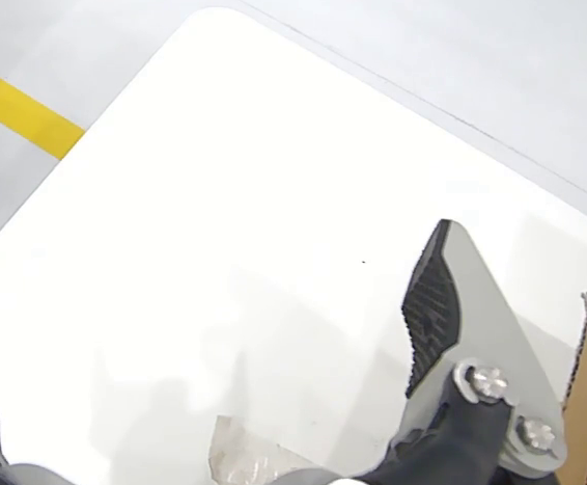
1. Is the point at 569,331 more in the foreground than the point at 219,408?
nope
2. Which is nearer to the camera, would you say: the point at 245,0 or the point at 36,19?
the point at 36,19
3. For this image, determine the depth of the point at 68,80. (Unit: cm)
~108.3 cm
